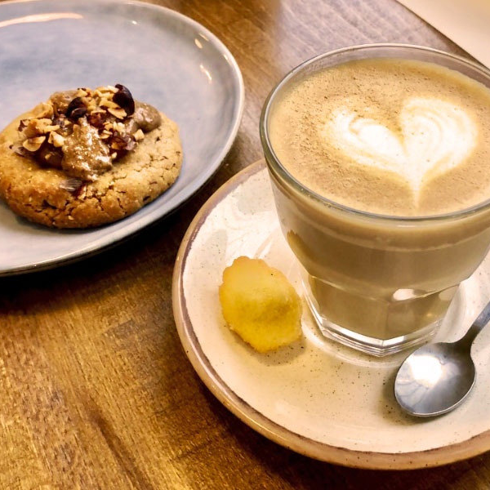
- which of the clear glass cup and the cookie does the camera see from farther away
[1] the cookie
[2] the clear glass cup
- [1]
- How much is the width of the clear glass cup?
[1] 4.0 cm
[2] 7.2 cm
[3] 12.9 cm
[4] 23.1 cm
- [2]
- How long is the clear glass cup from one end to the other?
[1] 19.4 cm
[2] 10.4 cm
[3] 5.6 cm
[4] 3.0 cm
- [2]
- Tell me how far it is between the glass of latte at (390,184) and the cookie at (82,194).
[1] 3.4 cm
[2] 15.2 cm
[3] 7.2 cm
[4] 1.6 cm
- [2]
